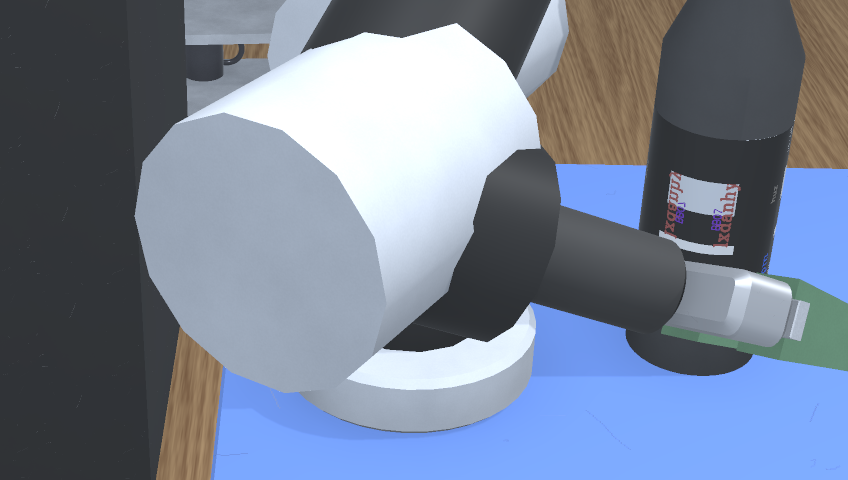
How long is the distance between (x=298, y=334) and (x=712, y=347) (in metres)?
0.40

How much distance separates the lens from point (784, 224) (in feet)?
3.52

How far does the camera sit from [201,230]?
570mm

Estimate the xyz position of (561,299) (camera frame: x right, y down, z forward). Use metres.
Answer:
(0.055, 0.024, 0.636)

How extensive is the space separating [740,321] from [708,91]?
0.23 m

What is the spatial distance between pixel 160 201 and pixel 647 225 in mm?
386

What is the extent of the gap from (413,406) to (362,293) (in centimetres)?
30.4

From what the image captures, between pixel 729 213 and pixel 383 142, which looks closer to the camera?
pixel 383 142

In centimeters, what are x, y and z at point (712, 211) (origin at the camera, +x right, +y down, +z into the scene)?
(15.6, -1.5, 85.8)

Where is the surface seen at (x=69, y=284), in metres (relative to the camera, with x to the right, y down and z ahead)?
(-0.360, 0.045, 1.616)

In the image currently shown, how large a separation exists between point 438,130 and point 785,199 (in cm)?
58.7

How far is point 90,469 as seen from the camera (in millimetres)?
1732

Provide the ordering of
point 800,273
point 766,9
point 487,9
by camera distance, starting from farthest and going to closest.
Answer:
point 800,273 > point 766,9 > point 487,9

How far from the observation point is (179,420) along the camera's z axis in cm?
190.2

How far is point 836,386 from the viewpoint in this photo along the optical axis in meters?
0.91

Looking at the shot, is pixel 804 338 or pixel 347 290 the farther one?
pixel 804 338

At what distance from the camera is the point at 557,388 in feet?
2.93

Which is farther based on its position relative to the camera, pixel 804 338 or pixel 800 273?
pixel 800 273

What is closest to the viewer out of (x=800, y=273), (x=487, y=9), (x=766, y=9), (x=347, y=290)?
(x=347, y=290)

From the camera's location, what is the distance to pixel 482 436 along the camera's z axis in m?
0.85

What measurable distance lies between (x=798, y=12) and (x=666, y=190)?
2420mm

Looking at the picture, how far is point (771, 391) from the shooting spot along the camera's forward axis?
900mm

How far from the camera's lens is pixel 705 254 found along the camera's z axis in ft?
2.86
